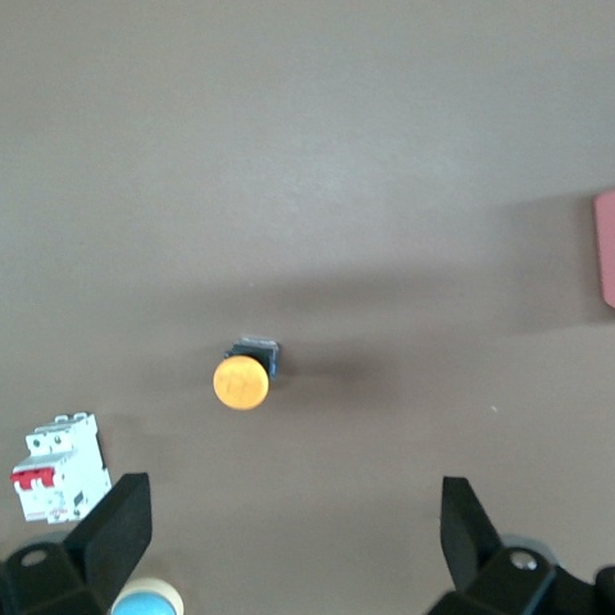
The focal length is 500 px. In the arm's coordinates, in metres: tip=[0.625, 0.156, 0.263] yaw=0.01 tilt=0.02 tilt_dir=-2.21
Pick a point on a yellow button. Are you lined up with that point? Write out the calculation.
Yellow button: at (241, 383)
Going straight down, the gripper lands at: (321, 338)
Gap right in the image ≈ -0.055 m
Gap up in the image ≈ -0.017 m
Image right, in the arm's axes = (cos(yaw), sin(yaw)) = (cos(0.01), sin(0.01)) = (1.000, 0.010)
Image up, in the arm's axes = (-sin(yaw), cos(yaw)) = (-0.010, 1.000)
Move = gap right · image right + gap up · image up = -0.055 · (1.000, 0.010) + (-0.017) · (-0.010, 1.000) = (-0.055, -0.018) m
Goal = tip + move = (0.625, 0.156) + (-0.055, -0.018) = (0.570, 0.138) m
Length of the move = √((-0.055)² + (-0.018)²) = 0.058 m
Lined up (within 0.02 m)? 0.058 ≥ 0.02, so no
